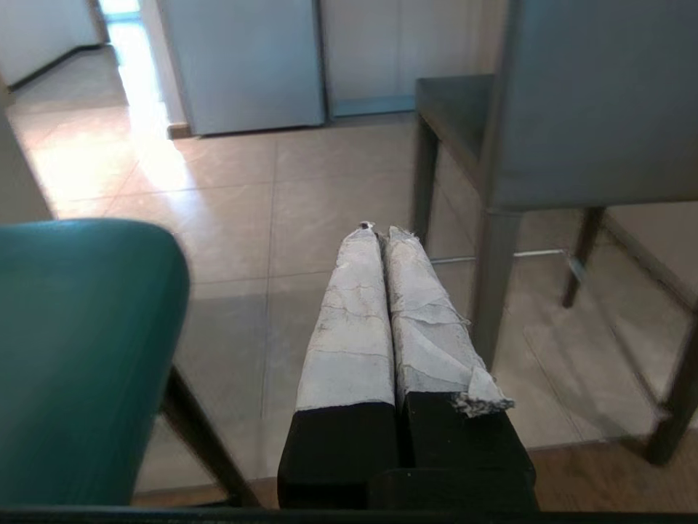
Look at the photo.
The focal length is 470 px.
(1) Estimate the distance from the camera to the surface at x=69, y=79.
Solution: About 11.2 ft
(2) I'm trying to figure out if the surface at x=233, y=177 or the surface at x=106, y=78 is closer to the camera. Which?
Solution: The surface at x=233, y=177
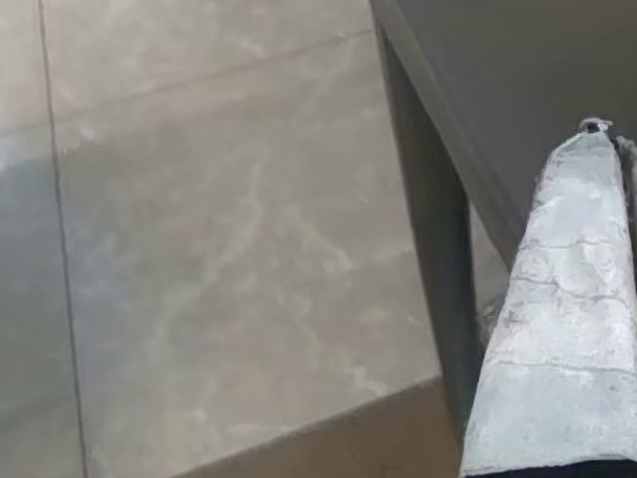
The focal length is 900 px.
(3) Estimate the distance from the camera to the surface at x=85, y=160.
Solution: About 4.4 ft
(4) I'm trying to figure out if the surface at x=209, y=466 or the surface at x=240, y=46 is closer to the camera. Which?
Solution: The surface at x=209, y=466
